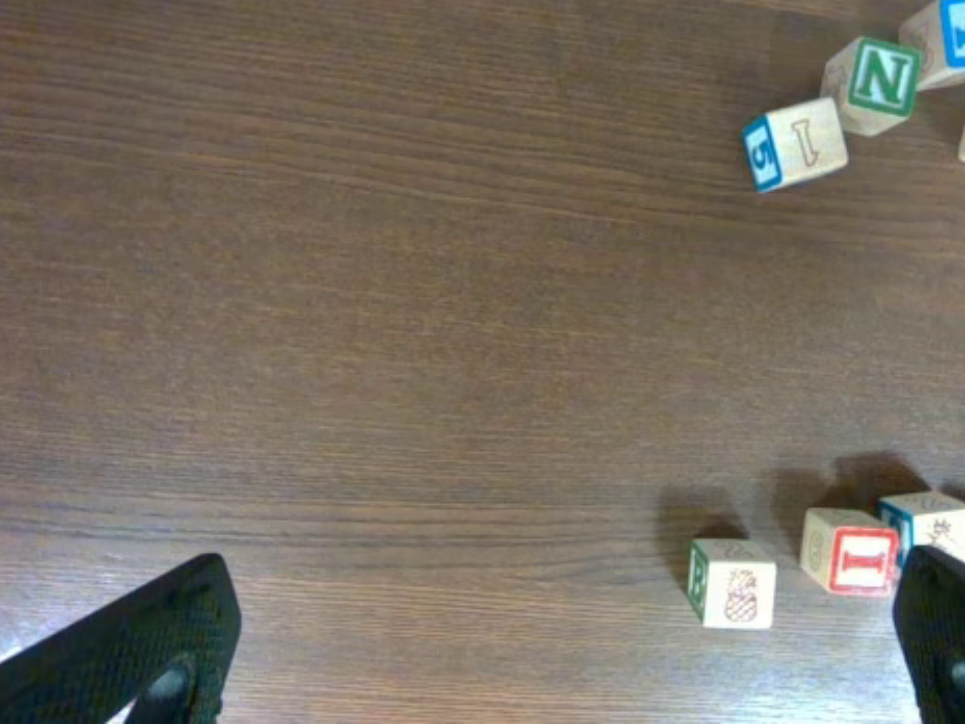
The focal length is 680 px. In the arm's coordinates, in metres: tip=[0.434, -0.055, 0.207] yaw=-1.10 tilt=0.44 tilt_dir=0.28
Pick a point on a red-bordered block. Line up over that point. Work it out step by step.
Red-bordered block: at (864, 554)
Going straight down, the gripper lands at: (527, 413)
Error right in the image: about 0.148 m
Error up in the image: about -0.060 m
Image right, in the arm's axes = (cos(yaw), sin(yaw)) = (cos(-1.10), sin(-1.10)) = (0.454, -0.891)
Image up, in the arm's axes = (-sin(yaw), cos(yaw)) = (0.891, 0.454)
Move = error right * image right + error up * image up = 0.148 * (0.454, -0.891) + (-0.060) * (0.891, 0.454) = (0.014, -0.159) m
Goal = tip + move = (0.434, -0.055) + (0.014, -0.159) = (0.448, -0.214) m
Length of the move = sqrt(0.014^2 + (-0.159)^2) = 0.160 m
Lined up to begin with (within 0.02 m)? 0.160 >= 0.02, so no
